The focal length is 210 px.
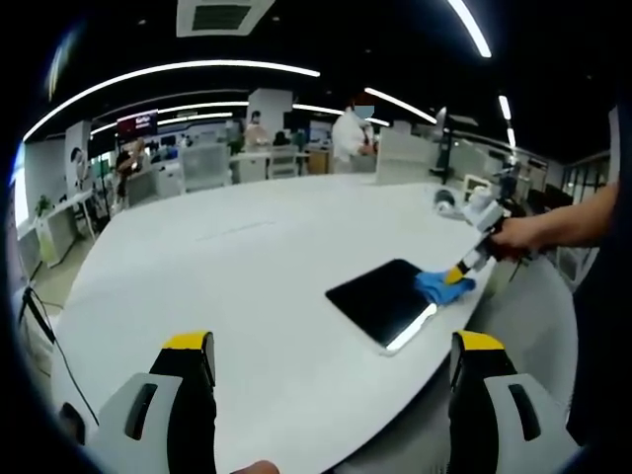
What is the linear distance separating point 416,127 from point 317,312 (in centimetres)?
652.9

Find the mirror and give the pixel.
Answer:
(380, 299)

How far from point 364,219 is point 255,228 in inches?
14.50

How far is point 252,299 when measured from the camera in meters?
0.344

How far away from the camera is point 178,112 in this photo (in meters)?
3.713

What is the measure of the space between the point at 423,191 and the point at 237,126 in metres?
5.257

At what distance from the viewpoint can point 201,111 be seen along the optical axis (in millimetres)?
4070

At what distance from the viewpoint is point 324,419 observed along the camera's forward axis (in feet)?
0.570

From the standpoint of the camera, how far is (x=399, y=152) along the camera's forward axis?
4.100 ft

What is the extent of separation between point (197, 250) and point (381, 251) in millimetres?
483

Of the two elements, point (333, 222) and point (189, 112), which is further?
point (189, 112)

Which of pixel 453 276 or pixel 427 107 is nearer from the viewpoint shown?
pixel 453 276

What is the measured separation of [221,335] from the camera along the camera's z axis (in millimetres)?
266

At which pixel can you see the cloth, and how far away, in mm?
(442, 286), 359 mm

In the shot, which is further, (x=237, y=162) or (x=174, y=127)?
(x=174, y=127)

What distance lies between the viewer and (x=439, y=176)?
174.7 centimetres

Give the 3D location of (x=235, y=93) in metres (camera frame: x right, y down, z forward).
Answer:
(-2.473, -3.982, 4.221)

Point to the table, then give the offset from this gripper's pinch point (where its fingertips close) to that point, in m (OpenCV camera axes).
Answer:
(227, 286), offset (-0.189, 0.038, 0.241)

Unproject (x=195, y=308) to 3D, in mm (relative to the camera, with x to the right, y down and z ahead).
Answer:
(-233, 120, 303)

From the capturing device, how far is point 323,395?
20.3 cm
